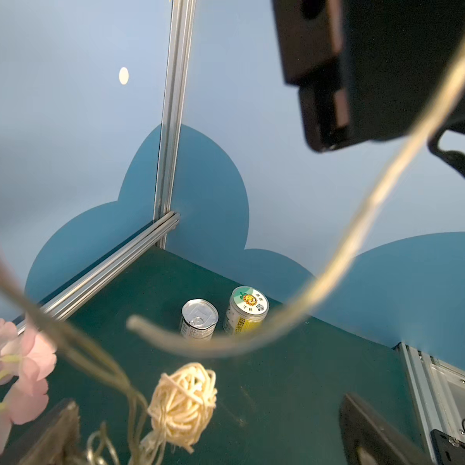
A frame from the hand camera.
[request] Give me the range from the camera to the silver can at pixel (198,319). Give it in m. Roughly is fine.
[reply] Roughly 0.52 m.
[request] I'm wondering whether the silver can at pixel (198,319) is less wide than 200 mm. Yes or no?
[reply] Yes
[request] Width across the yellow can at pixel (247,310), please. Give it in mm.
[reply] Something like 80 mm.
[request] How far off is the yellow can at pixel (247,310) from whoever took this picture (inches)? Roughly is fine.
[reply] Maybe 21 in.
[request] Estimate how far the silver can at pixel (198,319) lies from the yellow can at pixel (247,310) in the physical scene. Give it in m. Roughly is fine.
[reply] Looks like 0.10 m.
